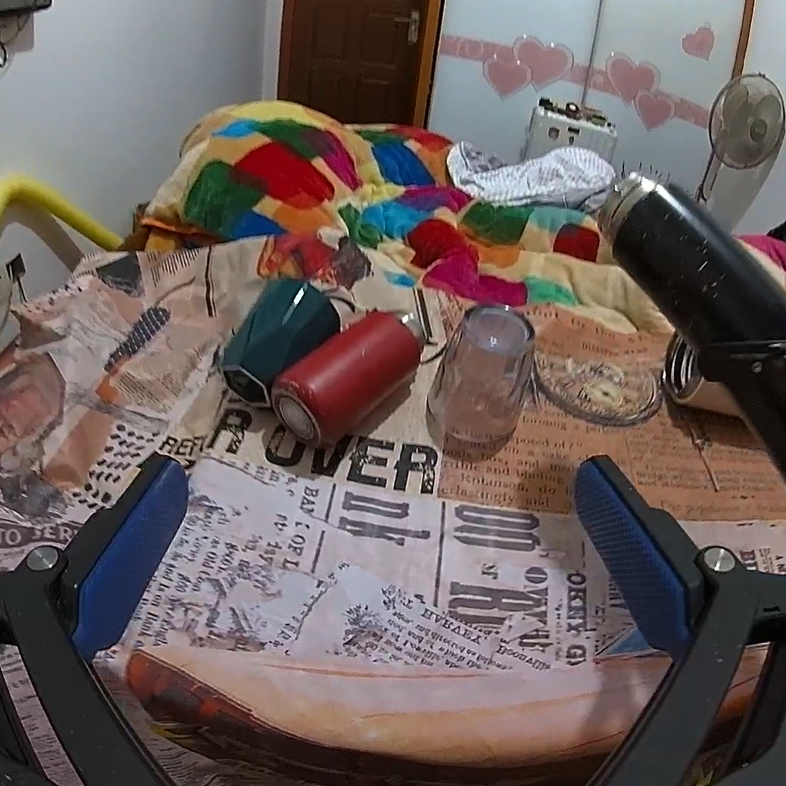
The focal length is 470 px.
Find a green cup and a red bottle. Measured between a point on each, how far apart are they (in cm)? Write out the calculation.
Green cup: at (279, 333), depth: about 33.1 cm
Red bottle: at (347, 371), depth: about 31.4 cm
Offset in the image plane: about 5.7 cm
Depth offset = 33.1 - 31.4 = 1.7 cm
Distance = sqrt(offset in the image plane^2 + depth offset^2) = sqrt(5.7^2 + 1.7^2) = 5.9 cm
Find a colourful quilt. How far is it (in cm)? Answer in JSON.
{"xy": [350, 189], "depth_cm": 85.0}
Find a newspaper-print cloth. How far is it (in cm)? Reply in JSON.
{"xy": [305, 583], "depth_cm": 24.2}
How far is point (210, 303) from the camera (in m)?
0.630
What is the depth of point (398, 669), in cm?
20.4
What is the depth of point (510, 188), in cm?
99.4
